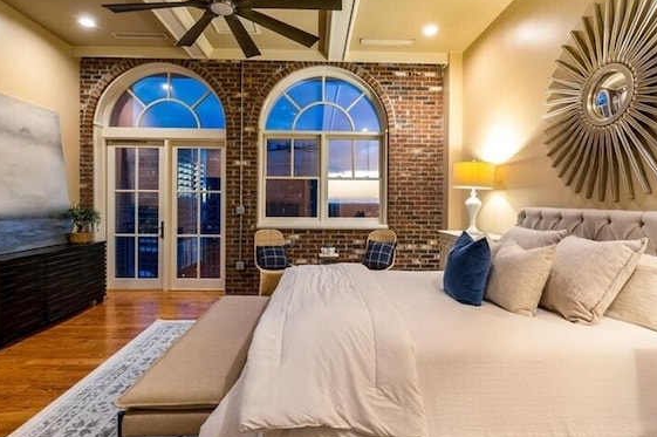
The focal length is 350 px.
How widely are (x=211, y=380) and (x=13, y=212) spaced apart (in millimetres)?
3271

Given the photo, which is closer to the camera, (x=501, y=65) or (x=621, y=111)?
(x=621, y=111)

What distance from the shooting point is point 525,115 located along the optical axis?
3306 millimetres

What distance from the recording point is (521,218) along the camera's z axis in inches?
125

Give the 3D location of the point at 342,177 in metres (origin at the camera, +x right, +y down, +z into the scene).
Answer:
(0.19, -0.59, 5.01)

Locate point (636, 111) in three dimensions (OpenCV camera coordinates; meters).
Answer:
(1.80, -0.63, 2.13)

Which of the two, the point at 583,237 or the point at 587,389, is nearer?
the point at 587,389

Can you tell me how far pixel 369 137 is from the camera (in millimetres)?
4992

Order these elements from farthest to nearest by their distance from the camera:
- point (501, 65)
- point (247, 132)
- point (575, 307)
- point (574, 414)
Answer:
1. point (247, 132)
2. point (501, 65)
3. point (575, 307)
4. point (574, 414)

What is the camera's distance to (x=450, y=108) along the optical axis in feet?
15.5

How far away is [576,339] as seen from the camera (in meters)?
1.55

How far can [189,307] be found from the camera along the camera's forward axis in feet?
13.6

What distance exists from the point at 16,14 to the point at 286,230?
383cm

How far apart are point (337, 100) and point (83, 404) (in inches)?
170

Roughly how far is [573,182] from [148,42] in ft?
16.0

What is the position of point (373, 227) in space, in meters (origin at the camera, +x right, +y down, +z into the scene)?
(0.61, 0.13, 4.89)

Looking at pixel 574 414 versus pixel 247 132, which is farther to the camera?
pixel 247 132

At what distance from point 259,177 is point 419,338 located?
12.1ft

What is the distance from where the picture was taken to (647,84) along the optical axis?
206 centimetres

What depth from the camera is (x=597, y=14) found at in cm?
247

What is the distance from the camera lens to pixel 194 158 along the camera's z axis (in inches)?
193

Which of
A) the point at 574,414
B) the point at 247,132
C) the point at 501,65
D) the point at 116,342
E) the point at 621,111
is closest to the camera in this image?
the point at 574,414

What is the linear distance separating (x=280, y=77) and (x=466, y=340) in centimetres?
419
